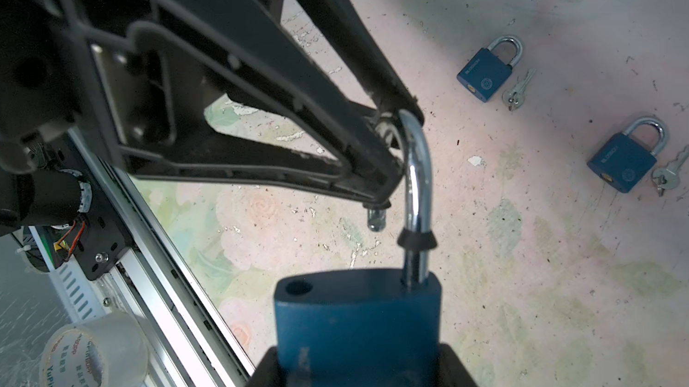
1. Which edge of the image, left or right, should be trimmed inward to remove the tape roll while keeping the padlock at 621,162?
left
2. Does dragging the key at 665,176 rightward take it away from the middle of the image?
yes
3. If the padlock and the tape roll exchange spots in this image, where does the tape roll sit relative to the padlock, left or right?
right
